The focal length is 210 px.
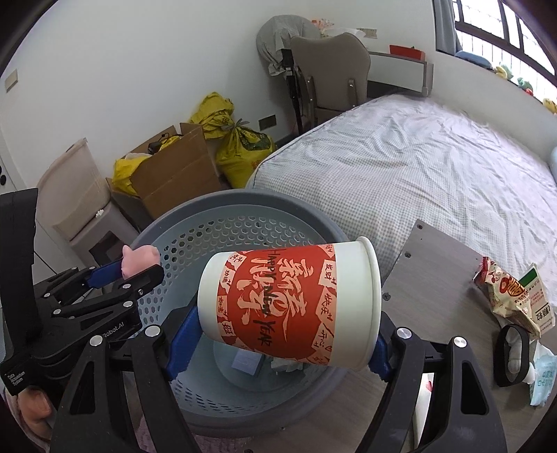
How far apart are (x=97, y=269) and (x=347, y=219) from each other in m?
0.383

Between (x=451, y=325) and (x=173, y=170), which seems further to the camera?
(x=173, y=170)

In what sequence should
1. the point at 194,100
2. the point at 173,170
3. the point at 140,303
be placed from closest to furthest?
the point at 140,303, the point at 173,170, the point at 194,100

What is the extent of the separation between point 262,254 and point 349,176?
40.0cm

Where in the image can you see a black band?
(511, 354)

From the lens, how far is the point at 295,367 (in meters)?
0.314

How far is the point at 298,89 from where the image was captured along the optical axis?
117.8 cm

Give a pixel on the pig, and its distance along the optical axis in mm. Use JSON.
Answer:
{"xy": [140, 261], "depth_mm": 162}

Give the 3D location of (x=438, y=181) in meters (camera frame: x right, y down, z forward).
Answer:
(0.391, -0.128, 0.405)

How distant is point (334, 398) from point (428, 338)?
0.096m

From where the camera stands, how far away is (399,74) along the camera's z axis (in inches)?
31.70

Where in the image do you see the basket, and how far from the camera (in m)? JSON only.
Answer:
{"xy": [223, 223], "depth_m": 0.288}

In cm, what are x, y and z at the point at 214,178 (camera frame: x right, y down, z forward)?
(-33.0, -28.3, 103.9)

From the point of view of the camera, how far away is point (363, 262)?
0.084 metres

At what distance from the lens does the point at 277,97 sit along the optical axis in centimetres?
137.9

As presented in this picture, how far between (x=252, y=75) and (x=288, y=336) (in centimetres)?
153.7

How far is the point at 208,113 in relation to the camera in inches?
39.41

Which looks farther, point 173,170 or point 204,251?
point 173,170

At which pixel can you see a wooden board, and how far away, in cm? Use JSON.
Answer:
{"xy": [435, 279], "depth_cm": 17.2}

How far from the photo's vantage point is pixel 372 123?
63.4 centimetres

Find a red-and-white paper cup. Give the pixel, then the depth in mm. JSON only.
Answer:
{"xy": [289, 306], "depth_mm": 81}

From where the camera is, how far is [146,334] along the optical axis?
2.65 inches
